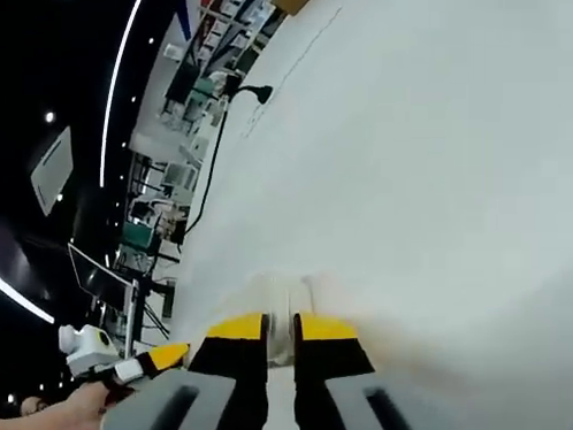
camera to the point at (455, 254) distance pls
Estimated at 8.3 centimeters.

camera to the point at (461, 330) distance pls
Estimated at 6.8 centimeters.

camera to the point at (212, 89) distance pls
Estimated at 397.7 centimeters.

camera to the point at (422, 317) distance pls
Estimated at 8.6 centimeters.

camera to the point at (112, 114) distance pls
Estimated at 407.2 centimeters.

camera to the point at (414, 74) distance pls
Estimated at 12.6 centimeters.

